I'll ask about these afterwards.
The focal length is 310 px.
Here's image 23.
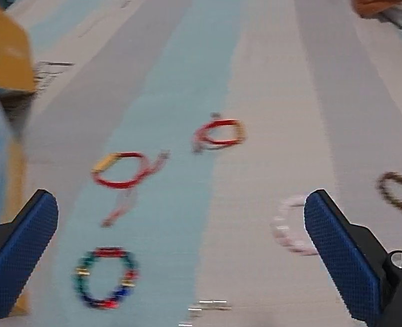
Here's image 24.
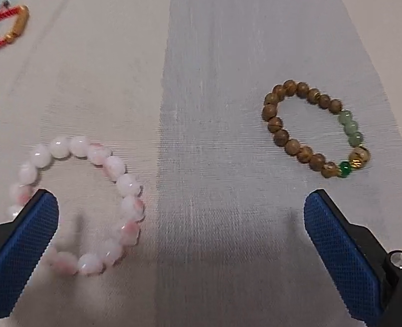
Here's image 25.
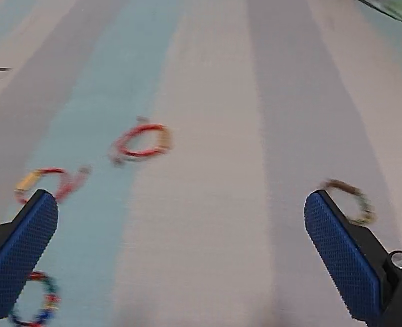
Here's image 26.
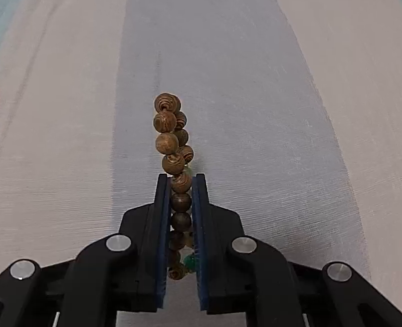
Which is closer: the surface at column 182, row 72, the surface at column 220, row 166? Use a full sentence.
Between the surface at column 182, row 72 and the surface at column 220, row 166, the lens is nearest to the surface at column 220, row 166.
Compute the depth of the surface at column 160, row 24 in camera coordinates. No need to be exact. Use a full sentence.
In this image, the depth of the surface at column 160, row 24 is roughly 249 mm.
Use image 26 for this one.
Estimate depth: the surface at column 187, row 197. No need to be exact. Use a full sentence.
Looking through the camera, the surface at column 187, row 197 is about 109 mm away.
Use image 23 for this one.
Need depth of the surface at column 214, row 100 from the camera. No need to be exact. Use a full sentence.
The depth of the surface at column 214, row 100 is 469 mm.
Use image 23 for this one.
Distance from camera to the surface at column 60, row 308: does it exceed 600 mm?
No
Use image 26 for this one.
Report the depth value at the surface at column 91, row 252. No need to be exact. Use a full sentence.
The distance from the camera to the surface at column 91, row 252 comes out to 73 mm.
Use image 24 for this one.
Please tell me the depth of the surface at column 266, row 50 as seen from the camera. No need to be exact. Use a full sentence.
From the lens, the surface at column 266, row 50 is about 190 mm away.
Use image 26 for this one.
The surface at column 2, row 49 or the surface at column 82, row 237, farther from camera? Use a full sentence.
Between the surface at column 82, row 237 and the surface at column 2, row 49, the one that lies farther from the camera is the surface at column 2, row 49.
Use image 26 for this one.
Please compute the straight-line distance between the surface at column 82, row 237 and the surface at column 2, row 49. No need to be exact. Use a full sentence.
The estimated distance from the surface at column 2, row 49 to the surface at column 82, row 237 is 226 mm.
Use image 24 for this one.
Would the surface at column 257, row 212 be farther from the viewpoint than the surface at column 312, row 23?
No
